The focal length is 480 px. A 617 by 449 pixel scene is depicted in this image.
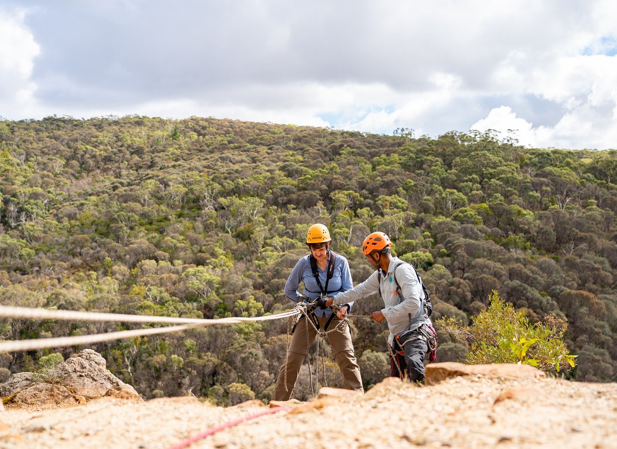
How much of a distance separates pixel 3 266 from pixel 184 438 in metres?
46.7

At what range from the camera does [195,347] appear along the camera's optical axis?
26.2 metres

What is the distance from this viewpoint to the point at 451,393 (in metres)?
3.03

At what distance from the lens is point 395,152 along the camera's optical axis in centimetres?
5978

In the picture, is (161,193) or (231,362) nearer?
(231,362)

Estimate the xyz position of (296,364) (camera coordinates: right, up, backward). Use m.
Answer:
(-0.12, -1.43, -4.85)

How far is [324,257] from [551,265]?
3038 cm

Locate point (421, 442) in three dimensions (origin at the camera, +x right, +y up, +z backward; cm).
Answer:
(53, -101, -221)

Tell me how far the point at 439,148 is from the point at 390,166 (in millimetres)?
7896

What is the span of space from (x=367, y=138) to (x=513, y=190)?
31381 mm

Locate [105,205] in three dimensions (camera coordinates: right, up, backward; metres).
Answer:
(-22.61, 2.14, -52.97)

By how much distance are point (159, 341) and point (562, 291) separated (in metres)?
23.3

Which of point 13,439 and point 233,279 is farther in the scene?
point 233,279

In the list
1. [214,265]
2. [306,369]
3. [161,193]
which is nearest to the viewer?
[306,369]

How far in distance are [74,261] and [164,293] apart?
14991 millimetres

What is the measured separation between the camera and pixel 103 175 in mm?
70312

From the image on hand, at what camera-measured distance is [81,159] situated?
73625 mm

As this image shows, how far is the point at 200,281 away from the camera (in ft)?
106

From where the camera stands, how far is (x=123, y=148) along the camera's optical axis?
79.4 meters

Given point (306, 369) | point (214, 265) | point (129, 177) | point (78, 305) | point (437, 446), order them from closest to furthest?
point (437, 446) < point (306, 369) < point (78, 305) < point (214, 265) < point (129, 177)

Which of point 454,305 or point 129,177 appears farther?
point 129,177

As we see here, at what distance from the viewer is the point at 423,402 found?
290 centimetres

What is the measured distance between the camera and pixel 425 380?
3549mm
